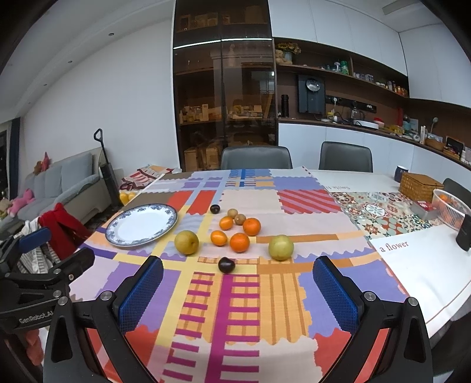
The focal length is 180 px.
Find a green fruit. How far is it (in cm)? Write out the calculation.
Pixel: (280, 246)
Edge pixels: (280, 260), (282, 234)
Size in pixels = √((282 − 280)² + (260 − 234)²) = 26 px
Physical size ≈ 4.8 cm
Depth = focal length × physical size / size in pixels = 180 × 4.8 / 26 = 33.2 cm
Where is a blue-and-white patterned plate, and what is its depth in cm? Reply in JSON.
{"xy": [139, 225], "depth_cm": 44.7}
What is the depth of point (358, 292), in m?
0.07
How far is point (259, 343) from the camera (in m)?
0.18
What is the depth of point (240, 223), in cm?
43.9
